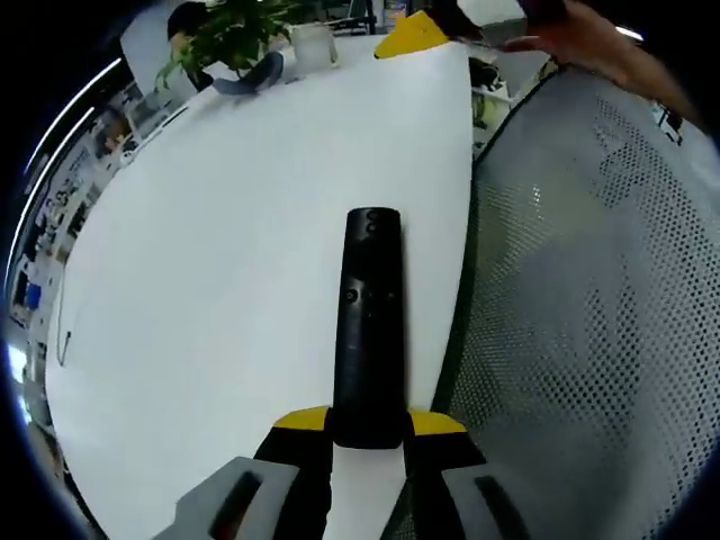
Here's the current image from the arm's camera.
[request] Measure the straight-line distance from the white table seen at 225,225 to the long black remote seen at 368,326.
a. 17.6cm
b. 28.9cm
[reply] a.
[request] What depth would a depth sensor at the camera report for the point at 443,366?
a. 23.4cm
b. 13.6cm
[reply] b.
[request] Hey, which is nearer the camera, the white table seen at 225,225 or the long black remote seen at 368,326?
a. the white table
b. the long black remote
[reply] b.
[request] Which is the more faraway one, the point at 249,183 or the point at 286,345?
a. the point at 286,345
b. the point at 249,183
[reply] b.
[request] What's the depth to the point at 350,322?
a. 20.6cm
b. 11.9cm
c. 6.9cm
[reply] b.
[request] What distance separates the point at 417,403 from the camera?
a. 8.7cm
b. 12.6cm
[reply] b.
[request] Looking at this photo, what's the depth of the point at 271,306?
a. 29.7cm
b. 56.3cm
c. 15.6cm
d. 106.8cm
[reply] c.
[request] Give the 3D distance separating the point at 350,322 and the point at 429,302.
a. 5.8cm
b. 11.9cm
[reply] a.
